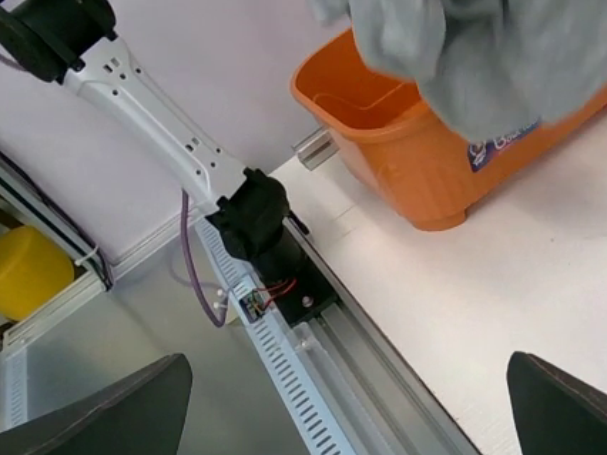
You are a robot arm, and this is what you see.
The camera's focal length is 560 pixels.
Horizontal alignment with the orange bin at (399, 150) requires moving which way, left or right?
right

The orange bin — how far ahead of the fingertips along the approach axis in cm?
38.8

